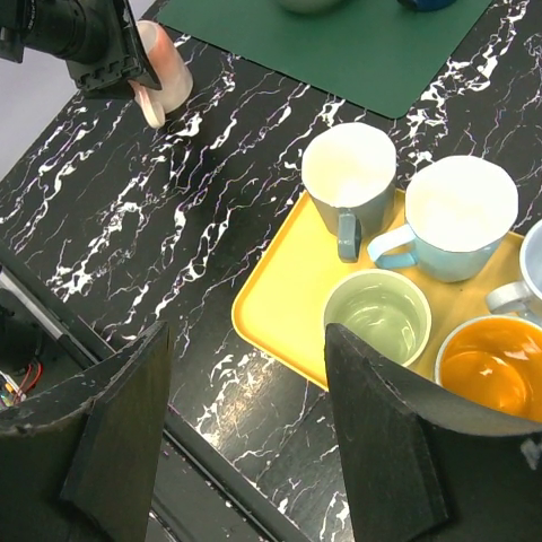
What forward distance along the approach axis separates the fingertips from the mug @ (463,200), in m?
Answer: 0.183 meters
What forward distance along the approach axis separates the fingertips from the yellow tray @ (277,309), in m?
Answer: 0.196 meters
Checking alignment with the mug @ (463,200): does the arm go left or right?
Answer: right
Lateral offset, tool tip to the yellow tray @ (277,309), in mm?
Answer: right: 28 millimeters
